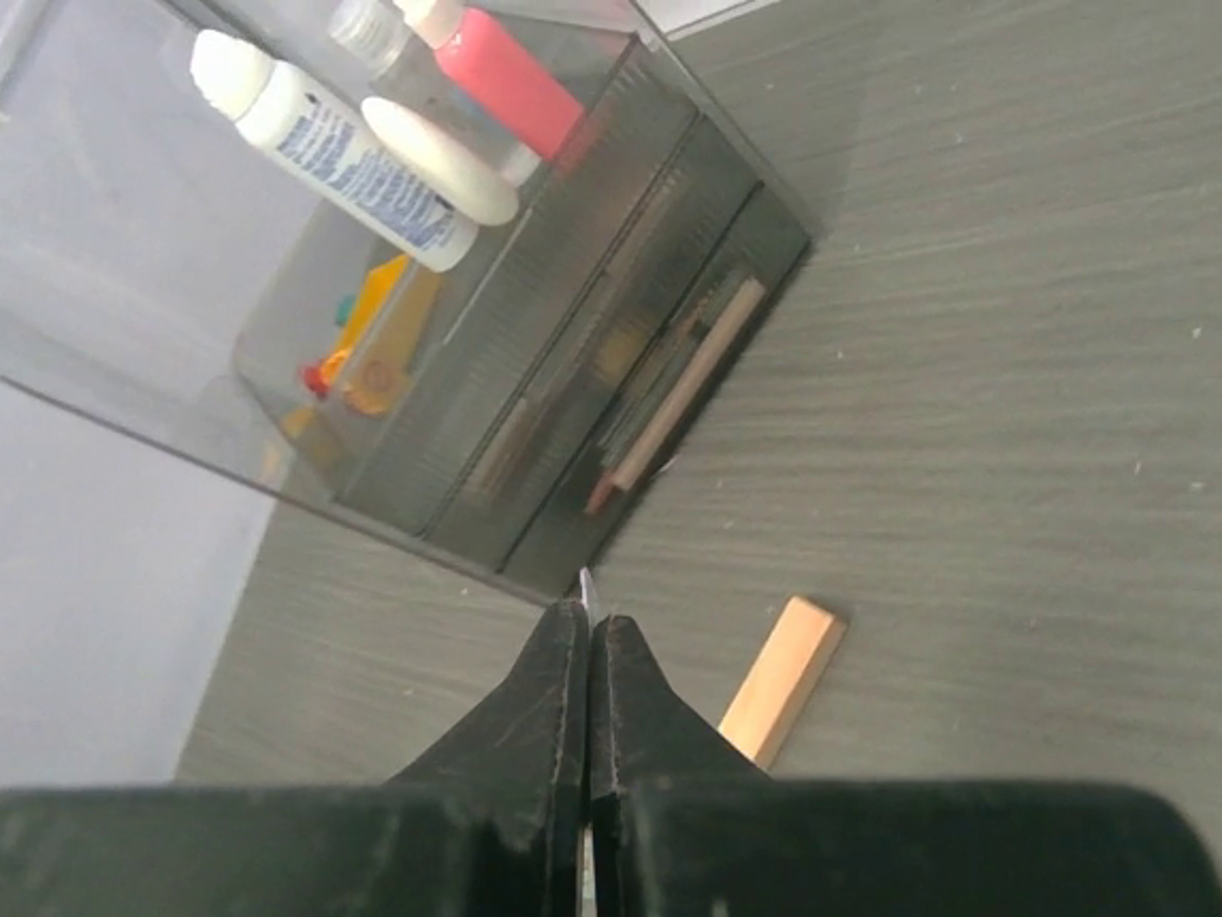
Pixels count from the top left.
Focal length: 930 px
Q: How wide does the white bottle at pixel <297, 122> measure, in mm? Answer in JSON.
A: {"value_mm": 41}
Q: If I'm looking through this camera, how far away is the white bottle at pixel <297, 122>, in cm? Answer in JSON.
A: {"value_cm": 43.1}
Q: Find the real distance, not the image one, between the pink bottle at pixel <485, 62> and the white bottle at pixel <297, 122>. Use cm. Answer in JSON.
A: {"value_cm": 9.4}
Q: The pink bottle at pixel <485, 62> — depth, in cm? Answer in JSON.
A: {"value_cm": 41.8}
